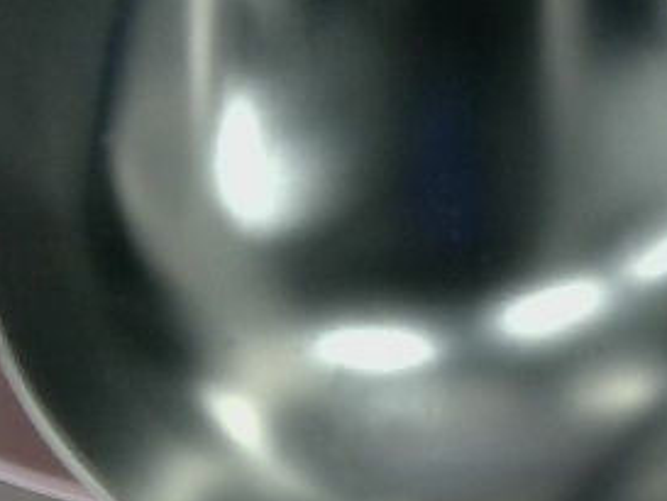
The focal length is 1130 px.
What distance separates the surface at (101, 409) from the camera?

Roughly 11.8 centimeters.

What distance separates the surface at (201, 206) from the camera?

Roughly 12.5 centimeters.

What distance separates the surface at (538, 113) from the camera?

Roughly 12.7 centimeters.

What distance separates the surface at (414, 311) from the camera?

Roughly 12.6 centimeters.

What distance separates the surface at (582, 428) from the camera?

Roughly 12.3 centimeters.

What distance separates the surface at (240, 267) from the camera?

Roughly 12.6 centimeters.

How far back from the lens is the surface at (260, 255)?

12.6 centimeters from the camera.

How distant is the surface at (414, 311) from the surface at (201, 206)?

The distance is about 2.6 centimeters.

